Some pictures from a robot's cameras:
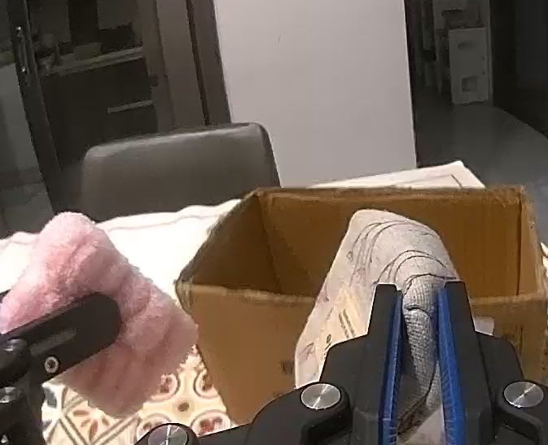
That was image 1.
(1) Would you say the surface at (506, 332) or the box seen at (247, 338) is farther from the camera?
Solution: box seen at (247, 338)
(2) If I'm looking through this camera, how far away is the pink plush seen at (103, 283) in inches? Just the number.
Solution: 6.6
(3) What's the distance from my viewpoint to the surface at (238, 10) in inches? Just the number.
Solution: 56.3
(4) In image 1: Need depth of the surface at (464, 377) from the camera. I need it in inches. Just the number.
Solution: 3.2
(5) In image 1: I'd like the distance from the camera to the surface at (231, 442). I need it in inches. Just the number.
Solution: 3.1
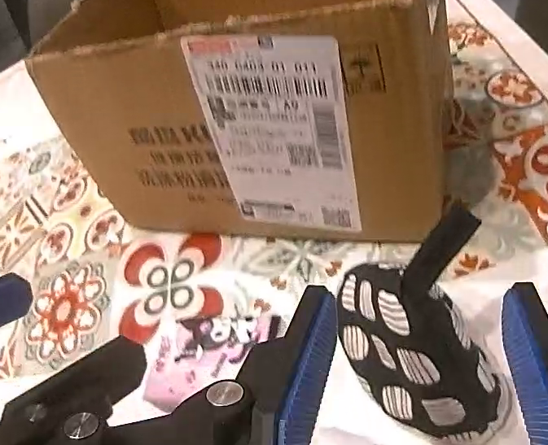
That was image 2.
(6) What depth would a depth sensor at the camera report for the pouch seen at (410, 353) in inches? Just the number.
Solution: 7.0
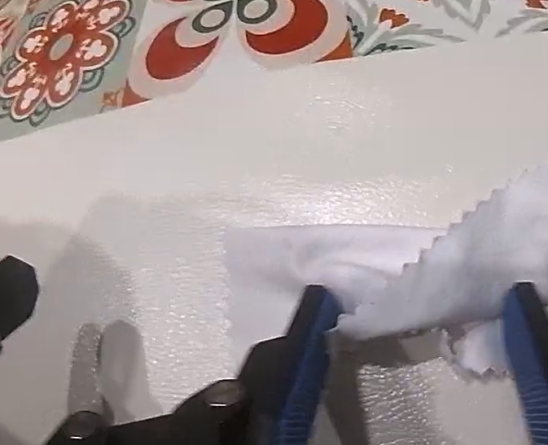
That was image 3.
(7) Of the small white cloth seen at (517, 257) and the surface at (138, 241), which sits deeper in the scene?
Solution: surface at (138, 241)
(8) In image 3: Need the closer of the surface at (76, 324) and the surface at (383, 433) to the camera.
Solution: surface at (383, 433)
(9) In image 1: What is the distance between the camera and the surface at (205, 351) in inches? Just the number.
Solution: 13.5
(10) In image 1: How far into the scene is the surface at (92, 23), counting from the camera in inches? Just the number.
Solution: 140.5
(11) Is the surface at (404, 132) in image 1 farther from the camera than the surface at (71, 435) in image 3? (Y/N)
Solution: Y
